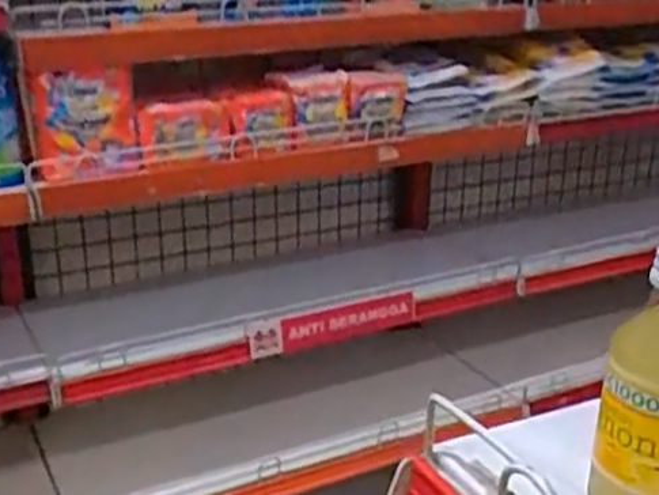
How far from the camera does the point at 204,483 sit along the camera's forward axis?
146.7 centimetres

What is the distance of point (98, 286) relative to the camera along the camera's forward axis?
1.60m

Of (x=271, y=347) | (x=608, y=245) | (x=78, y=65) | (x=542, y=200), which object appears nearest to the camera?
(x=78, y=65)

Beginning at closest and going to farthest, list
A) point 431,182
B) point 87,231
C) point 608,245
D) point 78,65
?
point 78,65 < point 87,231 < point 608,245 < point 431,182

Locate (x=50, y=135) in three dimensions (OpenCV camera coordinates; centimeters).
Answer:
(-37.8, -15.2, 119.3)

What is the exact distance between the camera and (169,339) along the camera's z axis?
1.40 meters

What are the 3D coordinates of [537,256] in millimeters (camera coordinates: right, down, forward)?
(401, 17, 1708)

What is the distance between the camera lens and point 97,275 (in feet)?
5.23

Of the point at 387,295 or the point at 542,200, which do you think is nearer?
the point at 387,295

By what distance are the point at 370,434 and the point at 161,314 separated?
0.43m

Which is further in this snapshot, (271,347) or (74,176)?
(271,347)

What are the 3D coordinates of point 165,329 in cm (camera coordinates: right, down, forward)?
(-27.2, 13.6, 145.7)

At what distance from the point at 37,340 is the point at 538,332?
1156 millimetres

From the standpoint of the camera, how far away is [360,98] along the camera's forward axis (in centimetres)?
140.5

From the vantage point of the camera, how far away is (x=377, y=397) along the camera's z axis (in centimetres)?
180.0

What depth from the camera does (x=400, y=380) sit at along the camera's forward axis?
1787 millimetres

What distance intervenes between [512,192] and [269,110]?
1120mm

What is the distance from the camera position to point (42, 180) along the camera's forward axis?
1179 mm

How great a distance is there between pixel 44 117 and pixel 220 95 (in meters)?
0.27

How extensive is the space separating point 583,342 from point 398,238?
53.5cm

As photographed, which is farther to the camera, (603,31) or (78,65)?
(603,31)

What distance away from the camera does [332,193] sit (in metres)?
1.81

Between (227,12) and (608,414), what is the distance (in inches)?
40.61
